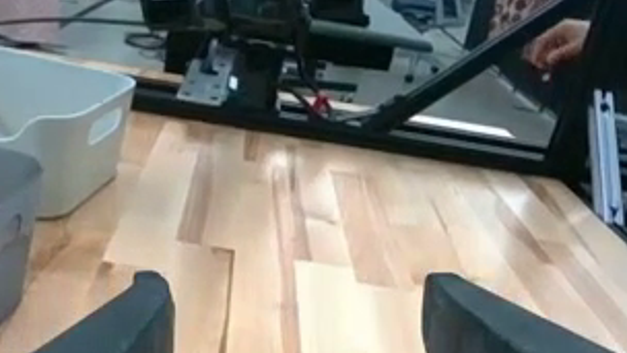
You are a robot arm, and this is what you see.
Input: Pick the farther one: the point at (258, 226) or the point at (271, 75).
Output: The point at (271, 75) lies farther out.
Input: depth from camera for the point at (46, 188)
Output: Roughly 45.3 cm from the viewpoint.
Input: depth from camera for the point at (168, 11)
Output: That's 56.2 cm.
